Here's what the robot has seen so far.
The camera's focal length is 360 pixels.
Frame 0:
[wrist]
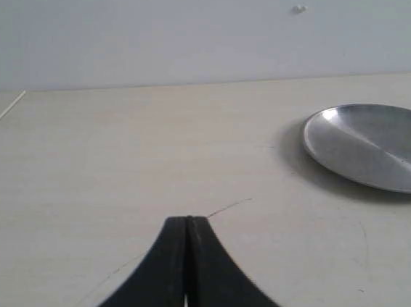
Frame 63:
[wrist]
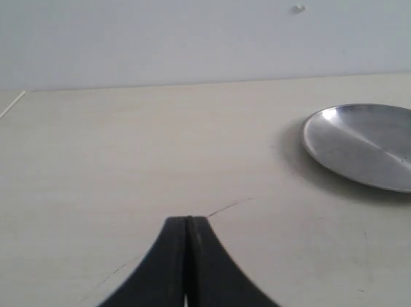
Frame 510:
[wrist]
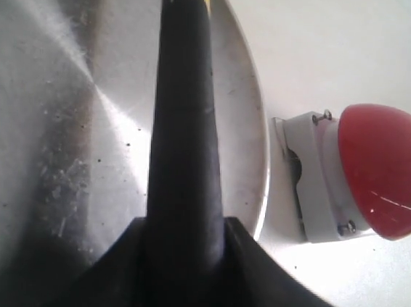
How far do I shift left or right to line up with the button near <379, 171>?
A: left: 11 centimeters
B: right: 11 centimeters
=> B
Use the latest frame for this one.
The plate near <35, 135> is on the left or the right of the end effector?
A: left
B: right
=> A
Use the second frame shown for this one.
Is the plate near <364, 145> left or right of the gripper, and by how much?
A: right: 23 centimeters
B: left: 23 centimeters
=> A
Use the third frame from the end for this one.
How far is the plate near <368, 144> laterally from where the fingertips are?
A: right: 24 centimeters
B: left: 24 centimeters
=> A
